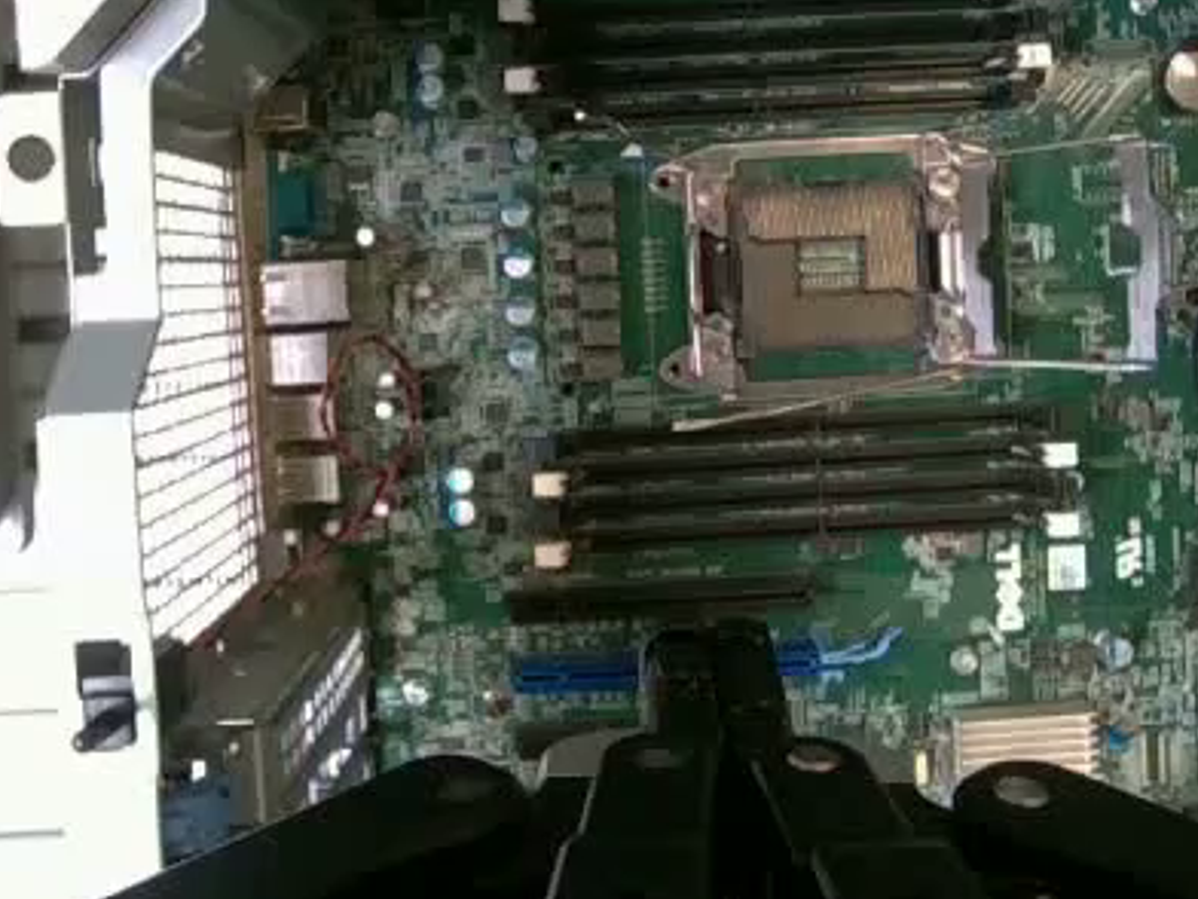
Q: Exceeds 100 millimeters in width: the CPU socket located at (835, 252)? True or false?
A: false
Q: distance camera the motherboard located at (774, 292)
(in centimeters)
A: 35.7 centimeters
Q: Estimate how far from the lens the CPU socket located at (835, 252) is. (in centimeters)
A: 35.7 centimeters
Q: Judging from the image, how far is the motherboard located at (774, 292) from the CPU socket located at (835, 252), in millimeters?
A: 22 millimeters
